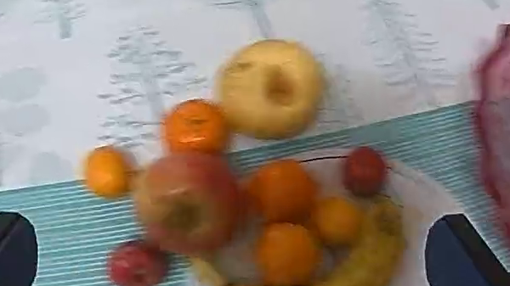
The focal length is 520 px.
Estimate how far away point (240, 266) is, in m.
0.321
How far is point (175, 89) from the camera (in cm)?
40.1
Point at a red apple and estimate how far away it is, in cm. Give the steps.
Pixel: (187, 201)
Edges: (133, 203), (239, 203)
Span in the image = 239 − 133 = 106 px
True span ≈ 6.0 cm
Distance from the camera = focal length × true span ÷ span in the image = 520 × 6.0 ÷ 106 = 29.4 cm
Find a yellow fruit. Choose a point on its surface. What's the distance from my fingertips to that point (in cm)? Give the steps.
Where the fingertips would meet: at (223, 214), depth ≈ 13.1 cm
Yellow fruit: at (107, 167), depth ≈ 33.1 cm
Ahead = object depth − fingertip depth = 33.1 − 13.1 = 20.0 cm
Right of the fingertips ≈ -7.6 cm
Down from the fingertips ≈ 2.3 cm
Straight-line distance = √(ahead² + right² + down²) = √(20.0² + (-7.6)² + 2.3²) = 21.5 cm
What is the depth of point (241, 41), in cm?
42.7
